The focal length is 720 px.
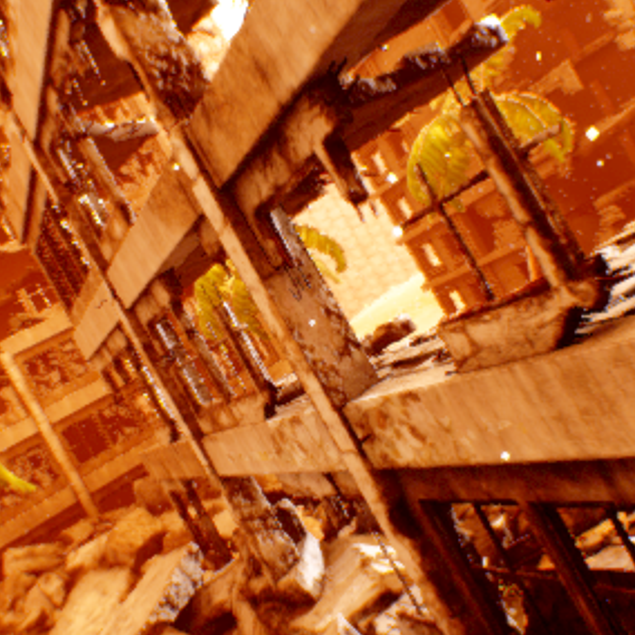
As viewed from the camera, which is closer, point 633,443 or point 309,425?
point 633,443

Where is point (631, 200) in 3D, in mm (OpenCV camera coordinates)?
(15528, -5831, 36657)

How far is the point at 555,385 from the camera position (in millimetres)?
4371

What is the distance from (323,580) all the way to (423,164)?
16.2 meters

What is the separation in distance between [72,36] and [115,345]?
6427mm

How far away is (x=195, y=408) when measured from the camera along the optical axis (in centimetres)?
1105

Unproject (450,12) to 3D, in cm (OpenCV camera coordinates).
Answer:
(620, -1445, 3438)

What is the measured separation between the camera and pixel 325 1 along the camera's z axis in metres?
4.40

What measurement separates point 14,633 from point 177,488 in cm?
888

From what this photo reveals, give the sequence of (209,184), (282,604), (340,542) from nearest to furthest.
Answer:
(209,184) → (282,604) → (340,542)

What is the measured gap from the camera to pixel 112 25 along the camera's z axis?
6726 mm

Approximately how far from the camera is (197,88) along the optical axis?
6861 millimetres

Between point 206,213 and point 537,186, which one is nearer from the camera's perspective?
point 537,186

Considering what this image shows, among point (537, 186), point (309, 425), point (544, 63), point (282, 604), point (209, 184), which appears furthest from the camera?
point (544, 63)

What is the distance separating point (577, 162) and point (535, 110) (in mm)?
8296

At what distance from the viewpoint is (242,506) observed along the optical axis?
11227 millimetres

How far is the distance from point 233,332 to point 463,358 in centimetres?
394

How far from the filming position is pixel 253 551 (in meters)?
11.4

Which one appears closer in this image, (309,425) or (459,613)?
(459,613)

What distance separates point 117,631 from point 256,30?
456 inches

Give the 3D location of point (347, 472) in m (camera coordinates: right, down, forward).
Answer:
(0.30, 1.64, 7.56)

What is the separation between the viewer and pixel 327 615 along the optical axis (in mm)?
10079

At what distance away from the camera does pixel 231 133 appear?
19.8 ft
